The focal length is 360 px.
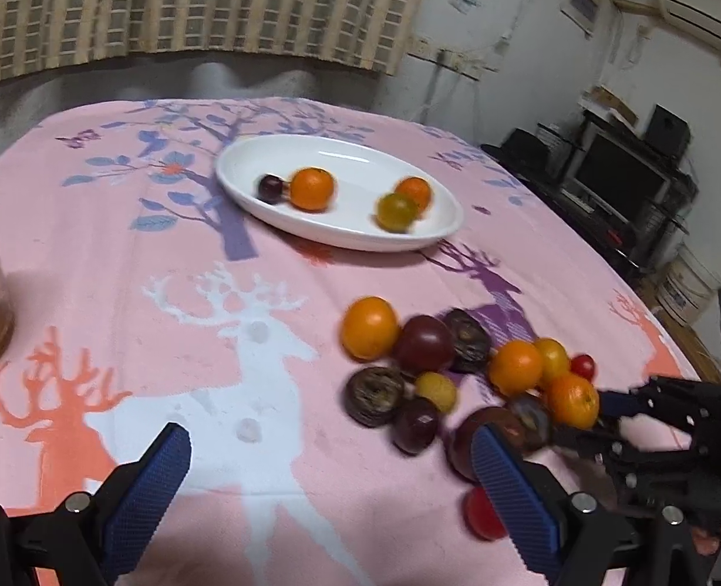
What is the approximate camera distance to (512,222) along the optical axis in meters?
0.472

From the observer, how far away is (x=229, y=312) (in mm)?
213

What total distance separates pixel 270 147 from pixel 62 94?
0.878 meters

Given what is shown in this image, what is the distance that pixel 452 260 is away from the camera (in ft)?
1.118

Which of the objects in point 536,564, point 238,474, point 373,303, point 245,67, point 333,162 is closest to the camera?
point 536,564

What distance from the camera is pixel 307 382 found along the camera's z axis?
193 mm

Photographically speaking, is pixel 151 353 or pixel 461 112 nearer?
pixel 151 353

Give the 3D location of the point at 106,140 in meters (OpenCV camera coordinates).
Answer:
(-0.326, -0.214, 0.360)

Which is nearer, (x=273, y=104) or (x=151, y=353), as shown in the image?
(x=151, y=353)

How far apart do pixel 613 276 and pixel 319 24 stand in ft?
3.157

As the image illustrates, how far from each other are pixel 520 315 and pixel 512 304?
0.013 m

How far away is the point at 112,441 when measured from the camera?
0.129 metres

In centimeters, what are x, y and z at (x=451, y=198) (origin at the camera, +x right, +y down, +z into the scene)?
(10.1, -10.6, 38.6)

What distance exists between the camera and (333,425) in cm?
17.7

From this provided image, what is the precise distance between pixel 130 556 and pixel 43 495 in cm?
9.9

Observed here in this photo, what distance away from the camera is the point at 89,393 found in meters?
0.140

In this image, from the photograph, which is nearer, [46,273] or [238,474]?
[238,474]

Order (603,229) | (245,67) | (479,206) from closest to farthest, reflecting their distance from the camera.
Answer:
(479,206)
(245,67)
(603,229)

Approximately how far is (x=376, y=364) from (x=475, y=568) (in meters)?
0.132

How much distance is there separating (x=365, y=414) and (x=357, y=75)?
115.8 centimetres

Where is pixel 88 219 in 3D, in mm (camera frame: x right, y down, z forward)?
(-226, -69, 239)

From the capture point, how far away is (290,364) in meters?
0.198

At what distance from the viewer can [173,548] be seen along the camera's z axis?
0.343ft
